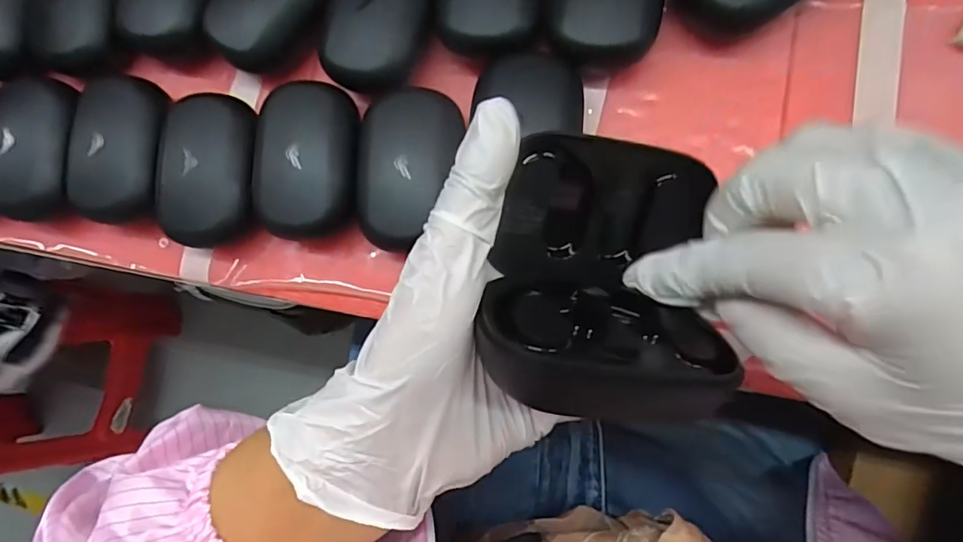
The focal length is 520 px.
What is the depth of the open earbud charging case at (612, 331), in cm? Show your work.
Endpoints: (608, 137), (608, 421)
Actual span ≈ 9.8 cm
Apparent span = 421 − 137 = 284 px
Depth = focal length × actual span / apparent span = 520 × 9.8 / 284 = 17.9 cm
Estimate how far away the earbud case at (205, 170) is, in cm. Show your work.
Endpoints: (210, 93), (199, 247)
Actual span ≈ 9.0 cm
Apparent span = √((210 − 199)² + (247 − 93)²) = 154 px
Depth = focal length × actual span / apparent span = 520 × 9.0 / 154 = 30.4 cm
